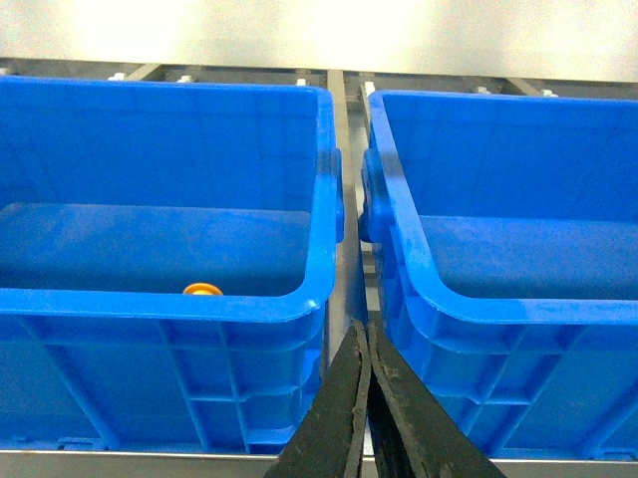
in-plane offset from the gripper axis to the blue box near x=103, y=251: 0.274 m to the left, 0.161 m down
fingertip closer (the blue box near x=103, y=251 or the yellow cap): yellow cap
